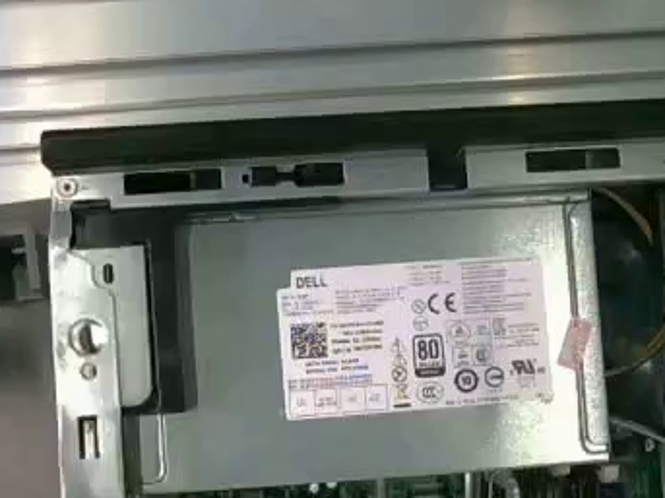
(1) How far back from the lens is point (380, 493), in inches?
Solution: 13.8 inches
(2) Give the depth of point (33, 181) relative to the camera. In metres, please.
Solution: 0.373 metres
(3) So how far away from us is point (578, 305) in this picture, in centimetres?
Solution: 23.0 centimetres
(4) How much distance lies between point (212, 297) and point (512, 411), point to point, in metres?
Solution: 0.092 metres
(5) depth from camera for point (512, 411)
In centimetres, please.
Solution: 22.3 centimetres
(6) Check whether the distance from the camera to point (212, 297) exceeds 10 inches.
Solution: no
